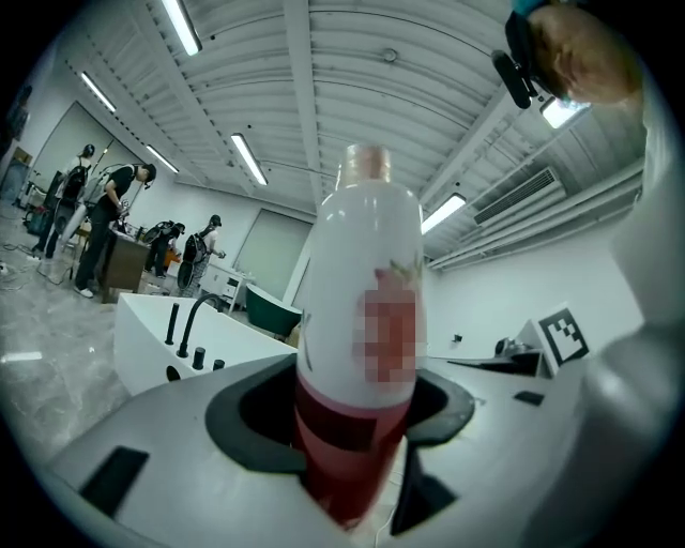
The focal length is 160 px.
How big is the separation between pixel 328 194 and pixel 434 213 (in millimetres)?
2127

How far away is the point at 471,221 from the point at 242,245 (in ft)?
16.711

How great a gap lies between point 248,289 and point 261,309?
475mm

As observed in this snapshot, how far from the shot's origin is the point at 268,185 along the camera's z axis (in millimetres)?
3465

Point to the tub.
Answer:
[145,343]

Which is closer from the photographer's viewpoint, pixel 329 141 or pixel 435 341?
pixel 329 141

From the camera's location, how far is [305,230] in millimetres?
4053

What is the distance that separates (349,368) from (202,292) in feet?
14.497

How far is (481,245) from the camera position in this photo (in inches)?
86.15

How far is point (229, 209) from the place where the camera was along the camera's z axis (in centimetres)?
392.2

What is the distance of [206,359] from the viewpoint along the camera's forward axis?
0.626m

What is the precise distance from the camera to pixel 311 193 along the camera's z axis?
332.9 centimetres

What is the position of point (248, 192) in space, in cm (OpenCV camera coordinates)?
(-239.1, -213.8, 358.0)

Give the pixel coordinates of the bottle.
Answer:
(364, 321)

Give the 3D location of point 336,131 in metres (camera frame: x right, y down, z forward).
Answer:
(-0.065, -1.854, 1.681)

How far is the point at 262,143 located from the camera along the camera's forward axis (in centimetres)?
214.7

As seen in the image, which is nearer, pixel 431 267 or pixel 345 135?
pixel 345 135

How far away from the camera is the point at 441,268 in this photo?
381.7 cm
